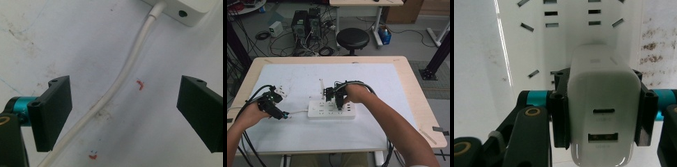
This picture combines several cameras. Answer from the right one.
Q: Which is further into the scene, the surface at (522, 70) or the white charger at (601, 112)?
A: The surface at (522, 70) is further.
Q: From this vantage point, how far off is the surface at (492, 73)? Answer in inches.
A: Estimated at 5.6 inches.
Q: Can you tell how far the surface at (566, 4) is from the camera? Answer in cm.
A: 10.0 centimetres.
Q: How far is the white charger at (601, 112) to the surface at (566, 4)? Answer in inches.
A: About 2.5 inches apart.
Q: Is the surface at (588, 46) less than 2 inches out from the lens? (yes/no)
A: no
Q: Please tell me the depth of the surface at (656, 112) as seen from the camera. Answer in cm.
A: Looks like 8.0 centimetres.
